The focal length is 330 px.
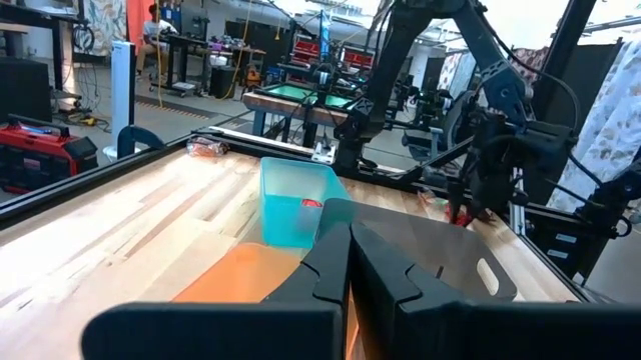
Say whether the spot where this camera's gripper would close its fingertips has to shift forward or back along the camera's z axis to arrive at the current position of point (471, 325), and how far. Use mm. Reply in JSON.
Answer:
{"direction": "back", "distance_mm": 73}

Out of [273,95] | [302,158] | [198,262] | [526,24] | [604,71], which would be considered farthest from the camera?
[526,24]

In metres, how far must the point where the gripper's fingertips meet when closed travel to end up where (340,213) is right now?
0.309

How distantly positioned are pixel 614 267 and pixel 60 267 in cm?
254.4

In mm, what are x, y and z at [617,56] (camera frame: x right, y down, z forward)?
(2500, -1073, 2726)

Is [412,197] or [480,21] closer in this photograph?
[480,21]

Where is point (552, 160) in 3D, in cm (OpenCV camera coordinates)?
(34.7, -3.4, 48.6)

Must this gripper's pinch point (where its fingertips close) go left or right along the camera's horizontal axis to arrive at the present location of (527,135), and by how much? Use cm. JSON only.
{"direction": "right", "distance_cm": 31.0}

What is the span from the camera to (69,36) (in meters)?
3.331

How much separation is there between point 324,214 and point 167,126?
3.538m

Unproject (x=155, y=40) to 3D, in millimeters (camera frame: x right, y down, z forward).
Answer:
(-2022, -1728, 3899)

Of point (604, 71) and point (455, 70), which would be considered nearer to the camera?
point (604, 71)

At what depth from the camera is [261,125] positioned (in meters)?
1.900

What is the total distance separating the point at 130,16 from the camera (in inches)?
140.66

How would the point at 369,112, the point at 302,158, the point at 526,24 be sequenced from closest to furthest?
the point at 369,112
the point at 302,158
the point at 526,24

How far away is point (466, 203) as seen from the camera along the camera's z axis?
0.624m

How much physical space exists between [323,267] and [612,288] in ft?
8.338

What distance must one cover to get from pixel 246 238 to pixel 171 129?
339.4cm

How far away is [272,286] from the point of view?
12.21 inches

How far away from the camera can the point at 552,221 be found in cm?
75.4

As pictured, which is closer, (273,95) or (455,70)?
(273,95)

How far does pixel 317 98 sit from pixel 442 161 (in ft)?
4.220

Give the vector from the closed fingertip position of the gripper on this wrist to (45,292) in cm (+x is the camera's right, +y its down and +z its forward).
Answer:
(-25.9, 8.0, 17.9)

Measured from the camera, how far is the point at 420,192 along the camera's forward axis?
29.88 inches

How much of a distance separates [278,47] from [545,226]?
13.514 feet

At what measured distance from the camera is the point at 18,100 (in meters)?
2.433

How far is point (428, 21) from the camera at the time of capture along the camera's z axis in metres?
0.605
